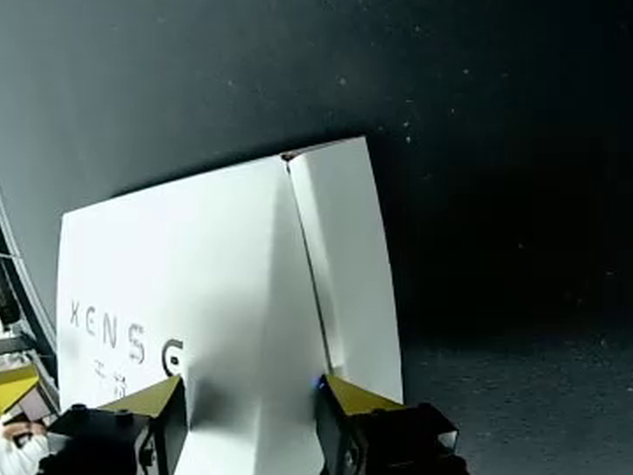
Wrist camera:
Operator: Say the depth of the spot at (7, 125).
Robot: Somewhere near 35.2 cm.
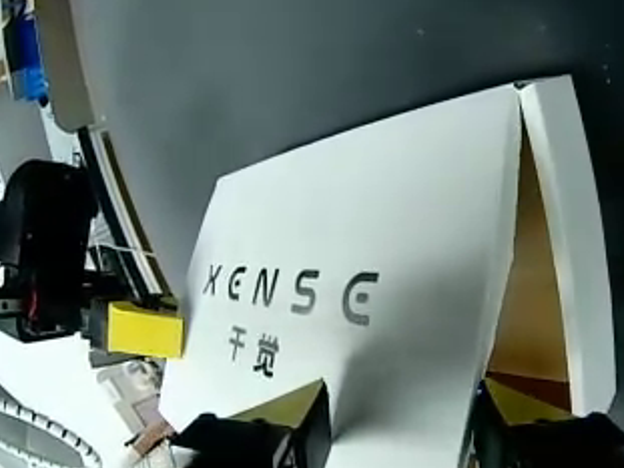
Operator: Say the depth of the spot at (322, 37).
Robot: Somewhere near 19.8 cm.
